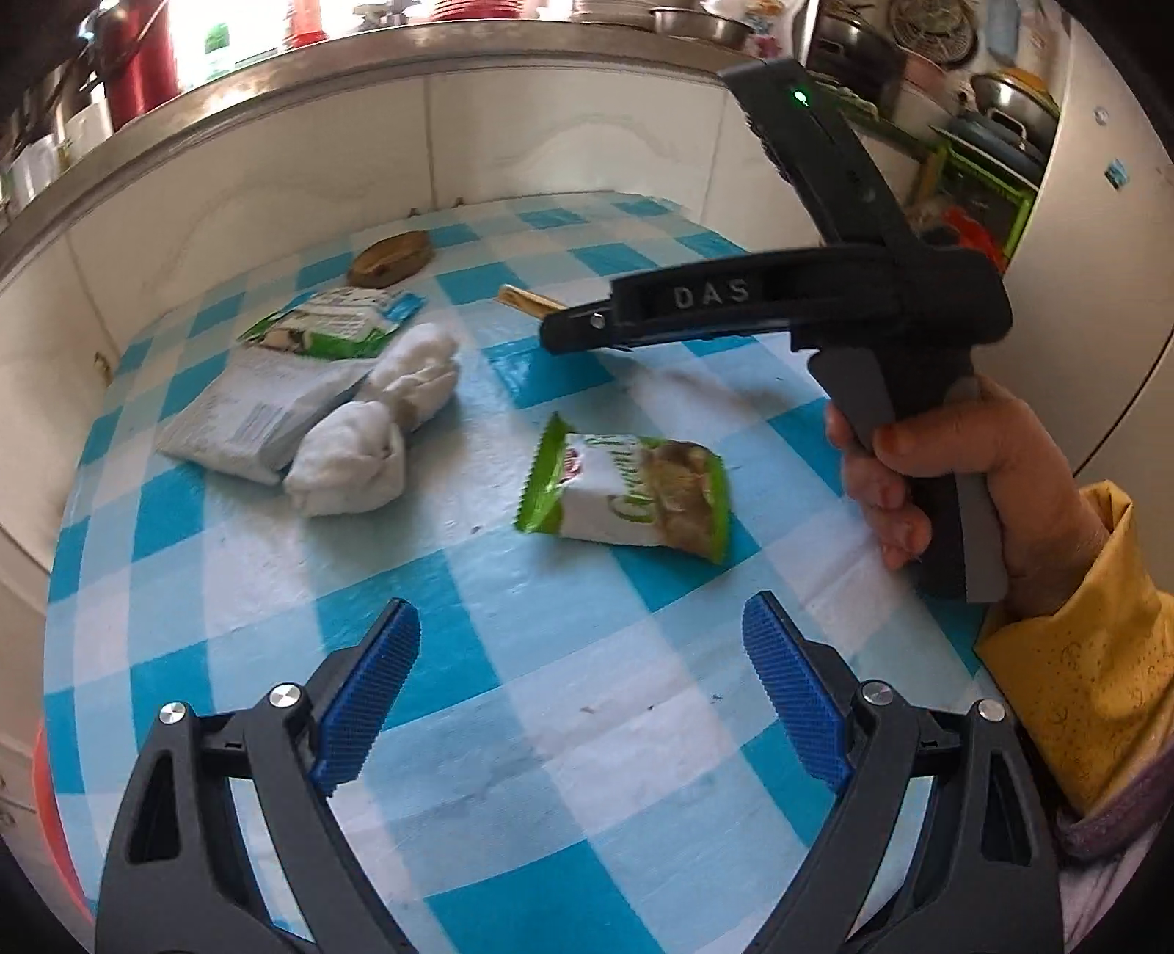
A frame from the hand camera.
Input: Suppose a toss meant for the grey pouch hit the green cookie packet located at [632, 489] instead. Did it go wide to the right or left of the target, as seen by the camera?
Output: right
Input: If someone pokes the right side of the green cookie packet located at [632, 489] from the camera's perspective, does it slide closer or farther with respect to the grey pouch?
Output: closer
